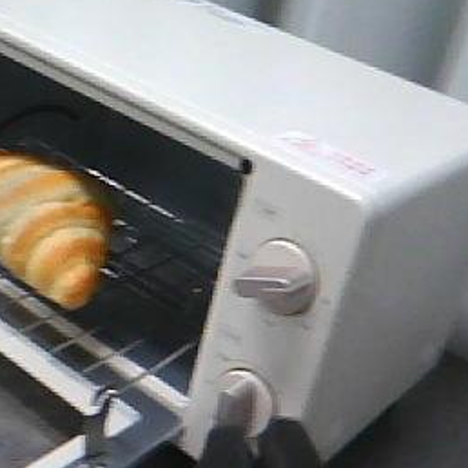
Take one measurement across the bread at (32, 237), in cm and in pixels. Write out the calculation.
True size ≈ 6.8 cm
Edge pixels: (18, 277), (57, 168)
Apparent size = √((57 − 18)² + (277 − 168)²) = 116 px
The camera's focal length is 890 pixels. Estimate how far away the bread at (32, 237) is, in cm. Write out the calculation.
Distance from the camera = focal length × true size / apparent size = 890 × 6.8 / 116 = 52.2 cm
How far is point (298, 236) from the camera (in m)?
0.413
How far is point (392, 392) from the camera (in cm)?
54.5
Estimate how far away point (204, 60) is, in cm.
51.0
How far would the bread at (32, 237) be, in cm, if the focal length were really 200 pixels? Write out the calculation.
Distance from the camera = focal length × true size / apparent size = 200 × 6.8 / 116 = 11.7 cm
